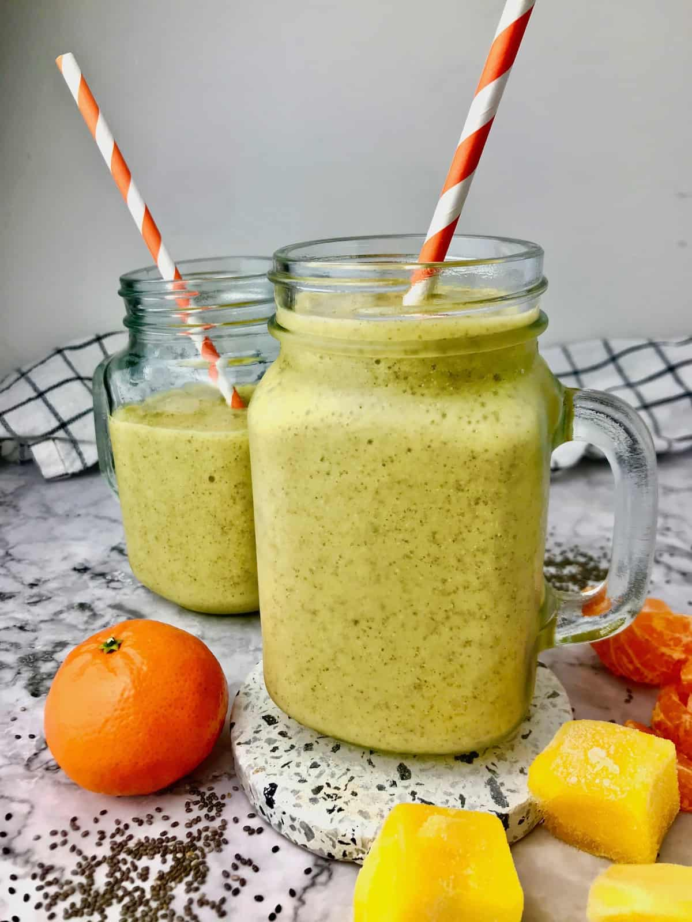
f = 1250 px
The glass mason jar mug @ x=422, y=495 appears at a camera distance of 305 mm.
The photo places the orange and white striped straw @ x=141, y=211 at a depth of 394 mm.
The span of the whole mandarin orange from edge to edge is 50 mm.
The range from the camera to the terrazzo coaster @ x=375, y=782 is 329 mm.
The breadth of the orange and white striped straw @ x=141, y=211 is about 5 mm.
